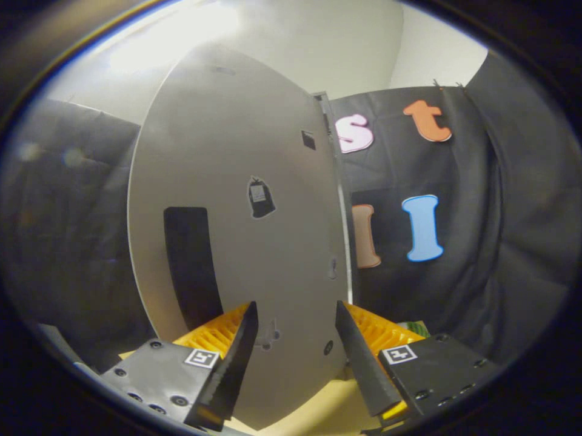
What's the distance to point column 393, row 208 from the camera position, in m? Use a full sentence. The range from the camera to point column 393, row 208 is 0.706 metres.
From the camera's point of view, which is nearer: point column 377, row 186 or point column 445, row 210? Use a full sentence. Between point column 377, row 186 and point column 445, row 210, the one that comes first in depth is point column 445, row 210.
What depth would a depth sensor at the camera report for point column 370, row 147, in m? Use a full sentence. Relative to the camera, point column 370, row 147 sits at a depth of 0.755 metres.
Using depth, how far is point column 445, row 210 from point column 370, row 147, in m? Use a full sentence. A straight line from point column 445, row 210 to point column 370, row 147 would be 0.432 metres long.
How far does point column 395, row 95 sit from point column 447, row 285, in m? Use a full sentence. The Euclidean distance from point column 447, row 285 to point column 395, row 95 measures 0.983 metres.
Quick one: depth of point column 436, row 217, in m? Use a full sentence. The camera sees point column 436, row 217 at a depth of 0.601 metres.
Point column 447, row 285 vs point column 395, row 95: is the first one farther from the camera? No.
